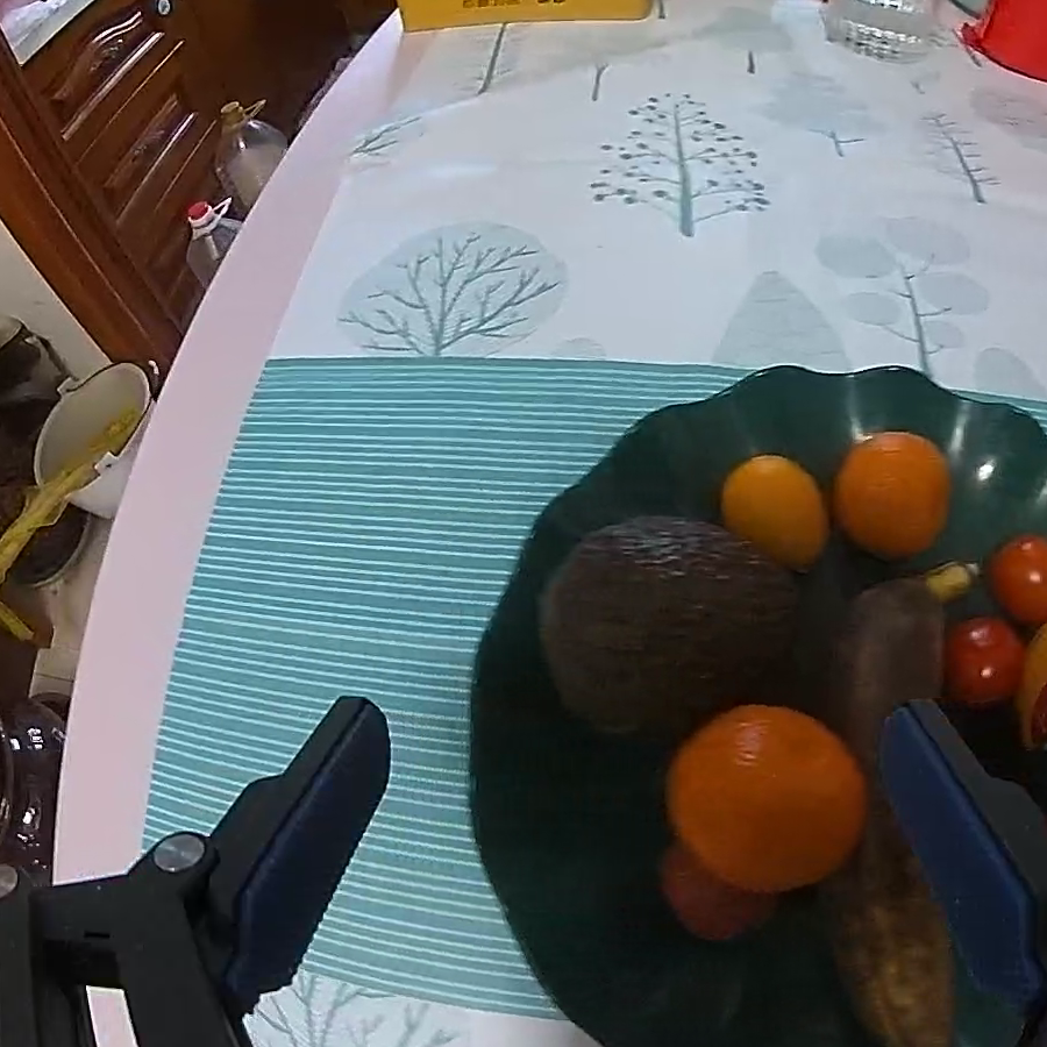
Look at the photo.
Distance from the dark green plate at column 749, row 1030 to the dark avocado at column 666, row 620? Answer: 11.8 centimetres
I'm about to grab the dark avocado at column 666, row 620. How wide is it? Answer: 6.4 centimetres
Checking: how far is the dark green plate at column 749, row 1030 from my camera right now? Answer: 15.6 centimetres
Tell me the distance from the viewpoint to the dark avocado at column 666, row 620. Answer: 16.5 centimetres
